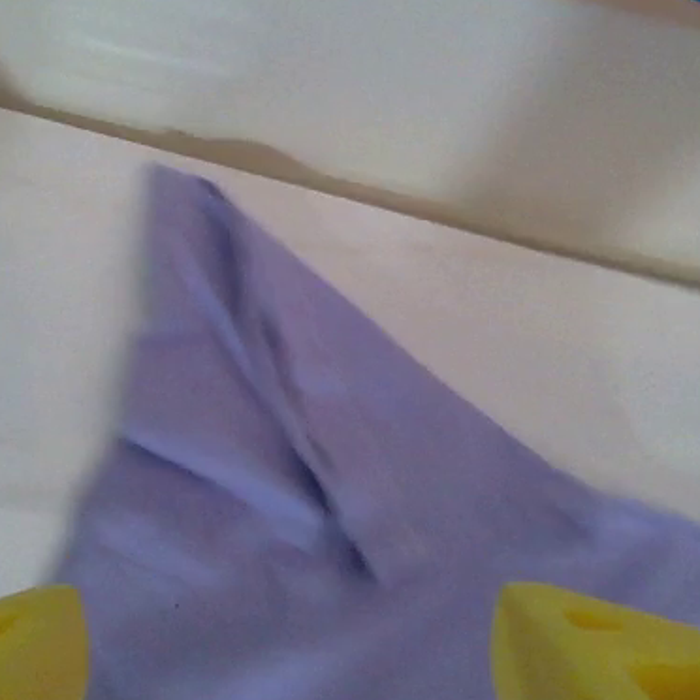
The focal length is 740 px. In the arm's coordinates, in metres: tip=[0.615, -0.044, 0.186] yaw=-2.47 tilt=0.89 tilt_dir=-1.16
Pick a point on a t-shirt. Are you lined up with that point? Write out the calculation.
T-shirt: pixel (296, 537)
Going straight down, the gripper lands at: (141, 645)
Error right in the image ≈ 0.051 m
Error up in the image ≈ 0.036 m
Image right, in the arm's axes = (cos(yaw), sin(yaw)) = (cos(-2.47), sin(-2.47)) = (-0.783, -0.622)
Image up, in the arm's axes = (-sin(yaw), cos(yaw)) = (0.622, -0.783)
Move = error right × image right + error up × image up = 0.051 × (-0.783, -0.622) + 0.036 × (0.622, -0.783) = (-0.018, -0.060) m
Target = tip + move = (0.615, -0.044) + (-0.018, -0.060) = (0.597, -0.104) m
Distance to move = √((-0.018)² + (-0.060)²) = 0.063 m
Lined up (within 0.02 m)? 0.063 ≥ 0.02, so no
